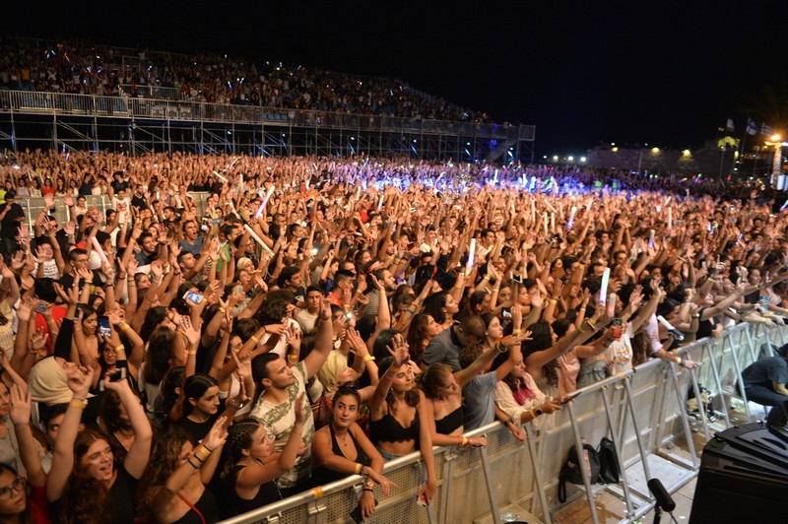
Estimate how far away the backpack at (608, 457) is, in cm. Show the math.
Endpoints: (606, 437), (610, 483)
Actual span ≈ 36.7 cm
Span in pixels = √((610 - 606)² + (483 - 437)²) = 46 px
Focal length ≈ 550 px
Depth = focal length · actual span / span in pixels = 550 · 36.7 / 46 = 438.8 cm
